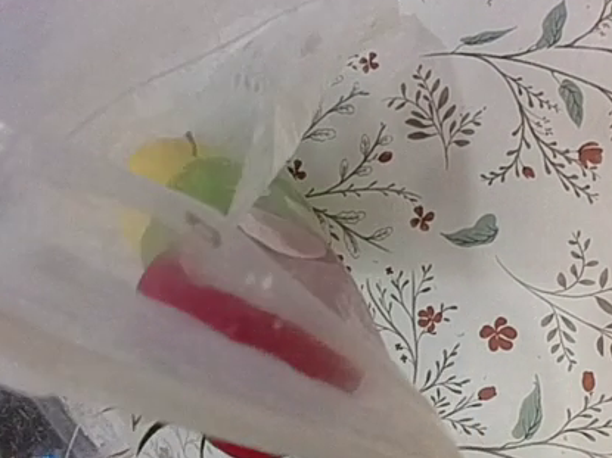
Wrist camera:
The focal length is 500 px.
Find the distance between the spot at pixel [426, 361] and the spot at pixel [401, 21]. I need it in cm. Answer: Roughly 18.1 centimeters.
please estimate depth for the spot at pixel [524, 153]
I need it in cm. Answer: About 21.6 centimeters.
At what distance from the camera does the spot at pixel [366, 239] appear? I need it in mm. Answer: Its depth is about 262 millimeters.
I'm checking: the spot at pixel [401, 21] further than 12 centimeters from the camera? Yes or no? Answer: yes
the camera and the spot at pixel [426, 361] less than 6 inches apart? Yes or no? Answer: no
